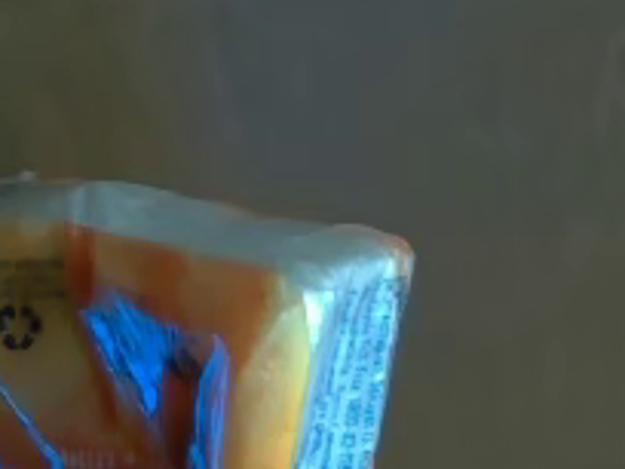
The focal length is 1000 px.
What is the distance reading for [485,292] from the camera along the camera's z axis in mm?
212

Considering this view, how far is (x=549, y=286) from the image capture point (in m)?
0.21

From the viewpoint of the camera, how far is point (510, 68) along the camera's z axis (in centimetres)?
18.9

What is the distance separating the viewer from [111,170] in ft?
0.71

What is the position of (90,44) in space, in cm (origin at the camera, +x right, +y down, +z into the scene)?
(-4.6, -4.0, 20.4)

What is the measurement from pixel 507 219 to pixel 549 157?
0.62 inches

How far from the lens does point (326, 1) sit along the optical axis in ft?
0.62

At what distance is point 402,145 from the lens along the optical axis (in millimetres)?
200

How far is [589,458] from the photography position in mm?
226

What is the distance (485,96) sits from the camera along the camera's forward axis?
19.2 cm

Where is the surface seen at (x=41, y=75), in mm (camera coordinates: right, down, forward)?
(-58, -34, 209)

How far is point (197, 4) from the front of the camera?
0.640ft

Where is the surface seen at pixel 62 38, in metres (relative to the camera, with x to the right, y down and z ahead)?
(-0.052, -0.041, 0.204)
